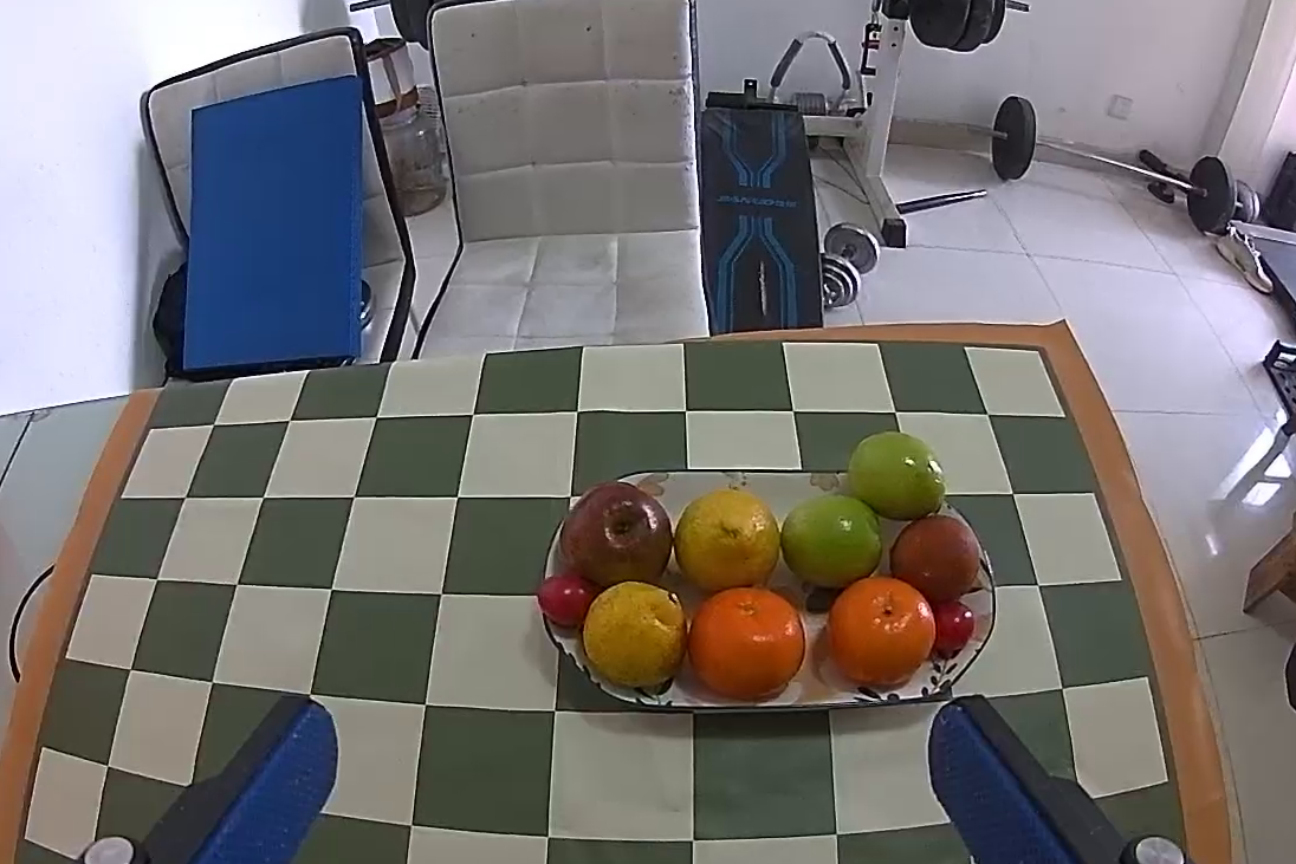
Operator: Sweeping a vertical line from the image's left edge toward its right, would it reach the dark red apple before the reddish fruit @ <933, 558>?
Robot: yes
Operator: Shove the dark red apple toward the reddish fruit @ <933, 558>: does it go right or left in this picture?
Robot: right
